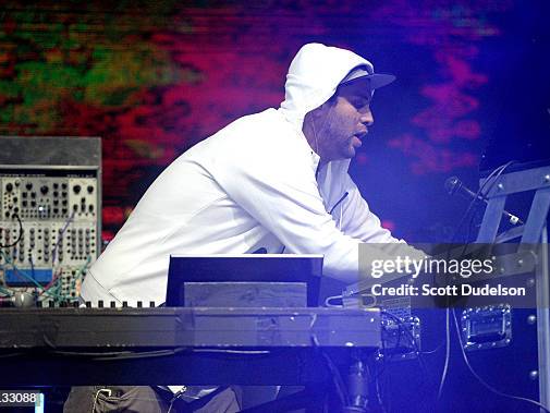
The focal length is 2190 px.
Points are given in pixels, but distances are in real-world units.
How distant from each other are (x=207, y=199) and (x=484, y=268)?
92cm

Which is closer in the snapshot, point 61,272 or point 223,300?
point 223,300

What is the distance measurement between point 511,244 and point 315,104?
1.26 meters

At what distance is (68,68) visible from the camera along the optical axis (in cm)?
1067

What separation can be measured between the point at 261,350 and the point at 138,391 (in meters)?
1.02

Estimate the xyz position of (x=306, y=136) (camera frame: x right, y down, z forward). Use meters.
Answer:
(0.11, -0.24, 7.44)

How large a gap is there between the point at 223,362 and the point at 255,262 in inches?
12.1

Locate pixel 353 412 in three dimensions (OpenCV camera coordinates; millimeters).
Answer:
(164, 431, 4584)

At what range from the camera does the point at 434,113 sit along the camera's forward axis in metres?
10.8

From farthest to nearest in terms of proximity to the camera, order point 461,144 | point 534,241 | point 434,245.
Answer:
point 461,144, point 434,245, point 534,241

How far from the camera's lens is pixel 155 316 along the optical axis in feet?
14.7

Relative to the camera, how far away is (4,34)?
35.0 feet

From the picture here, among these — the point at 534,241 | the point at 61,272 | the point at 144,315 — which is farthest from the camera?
the point at 61,272

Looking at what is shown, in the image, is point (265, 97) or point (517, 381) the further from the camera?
point (265, 97)

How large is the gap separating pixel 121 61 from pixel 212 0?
1.86 ft

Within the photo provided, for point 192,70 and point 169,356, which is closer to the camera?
point 169,356

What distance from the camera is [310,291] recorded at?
4.82 metres

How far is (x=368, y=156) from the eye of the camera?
10.7 meters

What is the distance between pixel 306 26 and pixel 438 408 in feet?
15.1

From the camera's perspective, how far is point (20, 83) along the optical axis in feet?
34.9

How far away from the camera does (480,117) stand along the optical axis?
10.8 meters

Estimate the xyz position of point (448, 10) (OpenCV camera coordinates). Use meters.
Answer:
(0.86, -0.97, 10.83)

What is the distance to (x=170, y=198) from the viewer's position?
21.3ft
